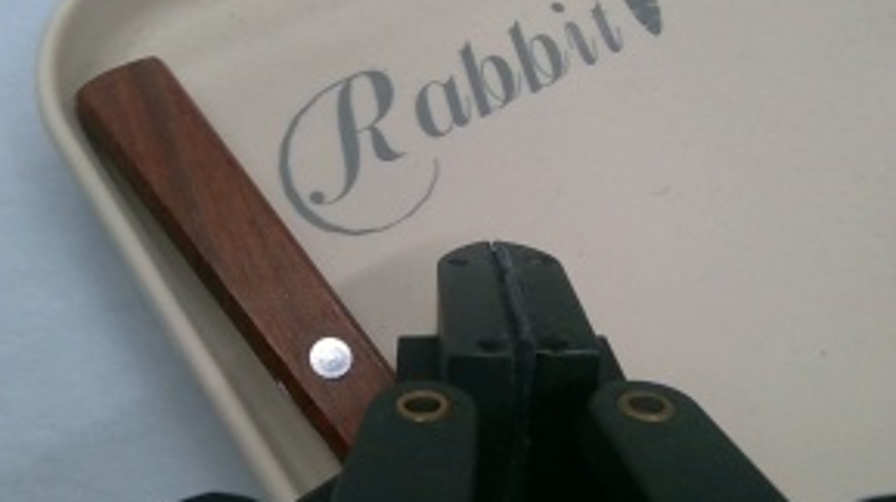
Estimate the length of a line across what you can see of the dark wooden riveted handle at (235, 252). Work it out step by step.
Real span ≈ 1.5 cm
Edge pixels: (202, 278), (278, 220)
Span in pixels = √((278 - 202)² + (278 - 220)²) = 96 px
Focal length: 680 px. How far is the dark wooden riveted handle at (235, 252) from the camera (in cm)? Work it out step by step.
Depth = focal length · real span / span in pixels = 680 · 1.5 / 96 = 10.6 cm
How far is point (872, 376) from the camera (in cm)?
12.5
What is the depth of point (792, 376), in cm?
12.3
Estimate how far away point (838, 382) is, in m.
0.12
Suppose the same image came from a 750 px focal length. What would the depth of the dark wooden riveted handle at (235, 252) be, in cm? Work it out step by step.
Depth = focal length · real span / span in pixels = 750 · 1.5 / 96 = 11.7 cm
